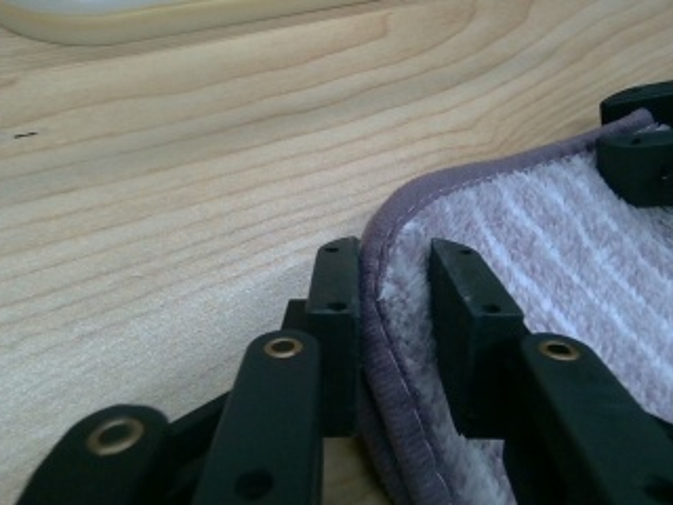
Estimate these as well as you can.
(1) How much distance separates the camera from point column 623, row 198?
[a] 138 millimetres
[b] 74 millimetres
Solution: a
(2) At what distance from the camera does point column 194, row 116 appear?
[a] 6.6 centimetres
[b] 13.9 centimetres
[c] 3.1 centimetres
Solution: b
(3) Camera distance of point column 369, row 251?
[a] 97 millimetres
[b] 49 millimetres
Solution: a
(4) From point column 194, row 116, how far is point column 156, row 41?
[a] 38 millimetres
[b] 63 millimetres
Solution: a
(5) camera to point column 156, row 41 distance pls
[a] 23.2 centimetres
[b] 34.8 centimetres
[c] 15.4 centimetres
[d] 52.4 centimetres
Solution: c
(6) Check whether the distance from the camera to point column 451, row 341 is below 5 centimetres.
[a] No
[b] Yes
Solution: a
